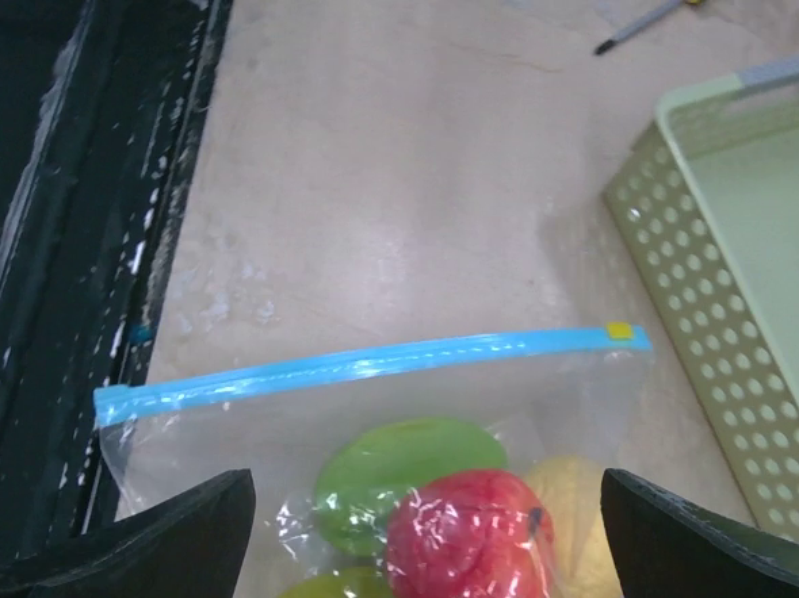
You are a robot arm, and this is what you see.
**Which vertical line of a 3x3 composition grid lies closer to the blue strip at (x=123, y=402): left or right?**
left

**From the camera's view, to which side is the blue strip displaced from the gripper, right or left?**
left

